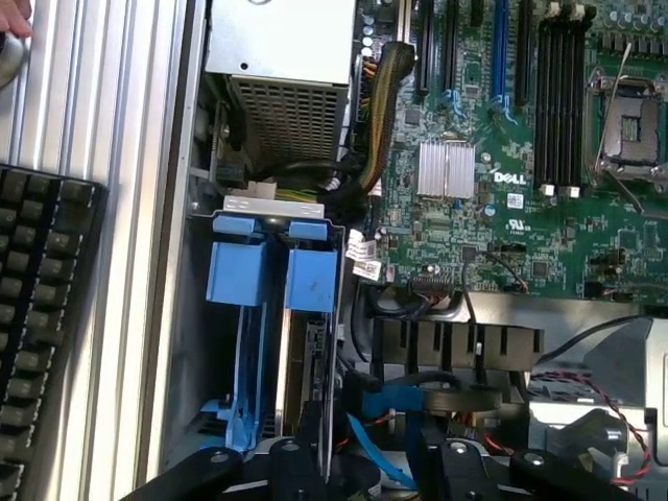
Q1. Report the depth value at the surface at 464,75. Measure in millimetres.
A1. 329 mm

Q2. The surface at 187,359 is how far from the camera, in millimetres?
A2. 182 mm

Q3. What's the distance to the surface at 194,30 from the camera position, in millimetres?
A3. 170 mm

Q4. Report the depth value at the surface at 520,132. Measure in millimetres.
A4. 328 mm

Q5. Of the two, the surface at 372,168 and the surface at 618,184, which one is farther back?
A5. the surface at 618,184

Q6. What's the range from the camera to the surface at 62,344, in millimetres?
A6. 308 mm

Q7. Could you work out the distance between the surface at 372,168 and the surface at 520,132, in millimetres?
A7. 159 mm

